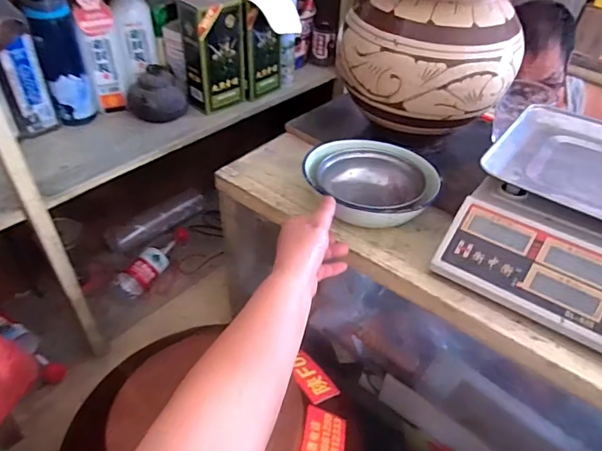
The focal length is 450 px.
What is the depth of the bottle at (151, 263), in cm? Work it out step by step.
Edges: (122, 292), (188, 230)
True span: about 20.3 cm
Span in pixels = sqrt((188 - 122)^2 + (292 - 230)^2) = 91 px
Distance = focal length * true span / span in pixels = 450 * 20.3 / 91 = 100.4 cm
